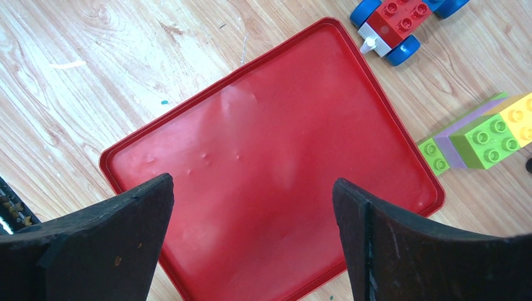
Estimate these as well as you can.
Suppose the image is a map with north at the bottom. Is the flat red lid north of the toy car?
yes
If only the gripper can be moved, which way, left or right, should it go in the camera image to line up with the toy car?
right
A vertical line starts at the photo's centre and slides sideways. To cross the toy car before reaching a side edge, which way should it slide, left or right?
right
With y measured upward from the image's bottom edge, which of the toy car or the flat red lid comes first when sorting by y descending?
the toy car
